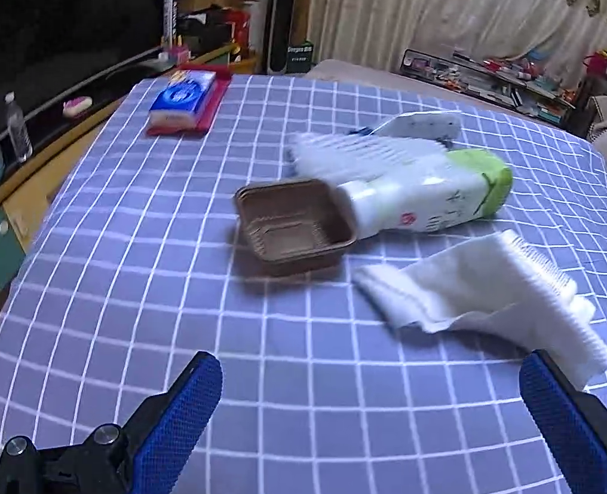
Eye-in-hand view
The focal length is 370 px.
Input: How far is point [270, 479] to point [169, 57], in mm? Number only.
Output: 1866
Input: Please give distance of point [275, 478] from point [175, 431]. Report lengths in mm. Number only.
Output: 92
Input: Depth estimate for point [275, 478], please. Report lengths in mm. Number only.
Output: 146
Input: hey which is further back, point [211, 351] or point [175, 431]
Output: point [211, 351]
Input: does point [169, 57] exceed 1000 millimeters in distance from the camera
Output: yes
Input: How far is point [211, 351] away from point [549, 106], in mm? Number only.
Output: 2700
Input: Looking at this photo, what's the depth of point [391, 76], in mm? Number only.
Output: 2193
Input: Which would the camera see as farther away: point [270, 479] or point [549, 106]?
Output: point [549, 106]
